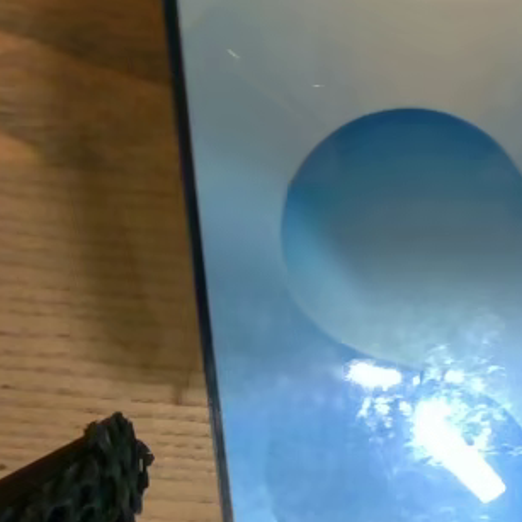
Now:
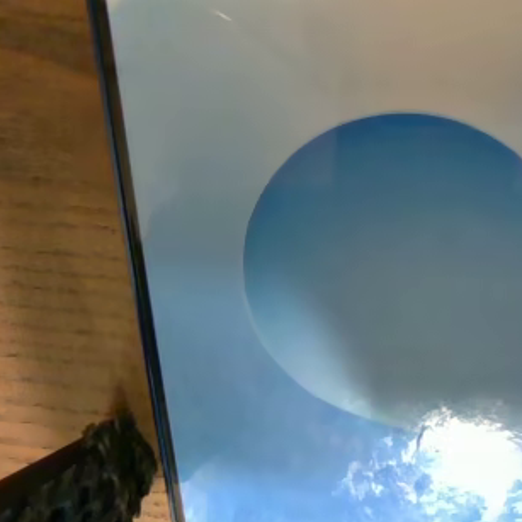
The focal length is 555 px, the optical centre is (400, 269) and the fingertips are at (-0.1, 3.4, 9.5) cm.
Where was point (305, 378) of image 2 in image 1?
[326, 325]
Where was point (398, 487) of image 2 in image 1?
[404, 418]
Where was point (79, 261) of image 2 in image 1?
[140, 236]
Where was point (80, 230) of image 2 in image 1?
[143, 210]
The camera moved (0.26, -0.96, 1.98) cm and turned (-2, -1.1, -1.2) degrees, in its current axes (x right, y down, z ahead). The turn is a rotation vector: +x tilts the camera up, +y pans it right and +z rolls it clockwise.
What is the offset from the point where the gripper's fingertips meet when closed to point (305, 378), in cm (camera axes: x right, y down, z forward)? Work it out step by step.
Same point in image 1: (326, 325)
Lens distortion: small
Corrected for the turn = (326, 325) rotated by (2, 1.1, 1.2) degrees = (336, 304)
Parallax in y = 304 − 378 = -74 px
Pixels from centre = 304 − 269 = 35 px
Depth = (focal length × move down − pixels from centre × move ahead) ÷ parallax = (555 × (-0.96) − 35 × 1.98) ÷ (-74) = (-532.8 − 69.3) ÷ (-74) = -602.1 ÷ (-74) = 8.1 cm
Right of the camera = (x − centre x) × depth ÷ focal length = (305 − 400) × 8.1 ÷ 555 = -1.4 cm
Down from the camera = (y − centre y) × depth ÷ focal length = (378 − 269) × 8.1 ÷ 555 = 1.6 cm
Offset = (right, down, depth) − fingertips = (-1.4, 1.6, 8.1) − (-0.1, 3.4, 9.5) = (-1.3, -1.8, -1.4) cm
Between the fingers? no
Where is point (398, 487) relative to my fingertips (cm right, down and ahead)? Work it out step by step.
Same point in image 1: (404, 418)
Lens distortion: small
Corrected for the turn = (404, 418) rotated by (2, 1.1, 1.2) degrees = (412, 398)
Parallax in y = 398 − 487 = -89 px
Pixels from centre = 398 − 269 = 129 px
Depth = (focal length × move down − pixels from centre × move ahead) ÷ parallax = (555 × (-0.96) − 129 × 1.98) ÷ (-89) = (-532.8 − 255.42) ÷ (-89) = -788.22 ÷ (-89) = 8.9 cm
Right of the camera = (x − centre x) × depth ÷ focal length = (398 − 400) × 8.9 ÷ 555 = 0.0 cm
Down from the camera = (y − centre y) × depth ÷ focal length = (487 − 269) × 8.9 ÷ 555 = 3.5 cm
Offset = (right, down, depth) − fingertips = (0.0, 3.5, 8.9) − (-0.1, 3.4, 9.5) = (0.1, 0.1, -0.6) cm
Between the fingers? yes
